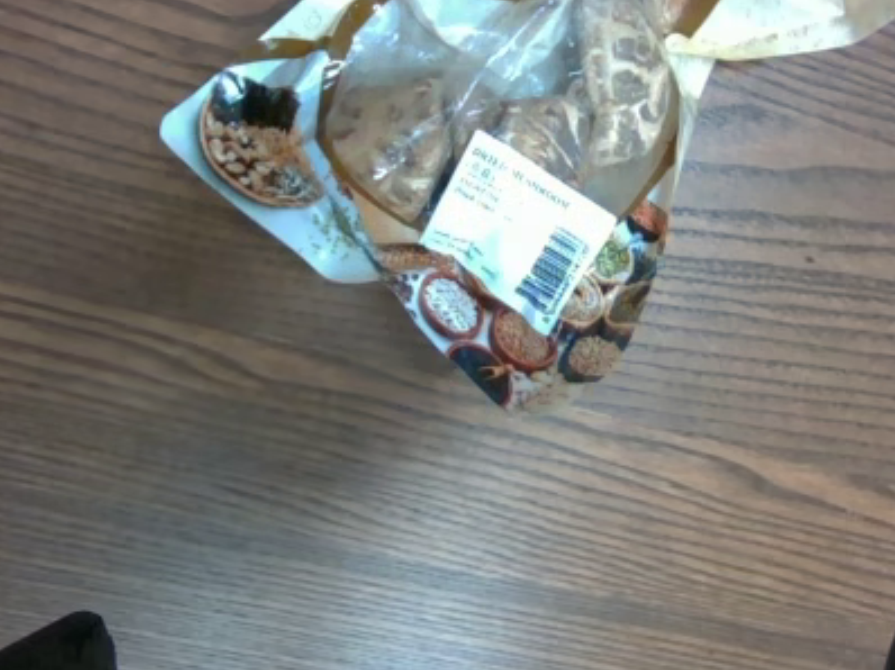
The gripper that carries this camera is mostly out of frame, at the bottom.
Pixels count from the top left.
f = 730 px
Input: Is the gripper lined up with the snack bag seen at x=444, y=133 to within 30mm? Format: JSON
Output: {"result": false}
Input: Depth to the snack bag seen at x=444, y=133, please. I need it in mm. Format: JSON
Output: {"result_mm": 198}
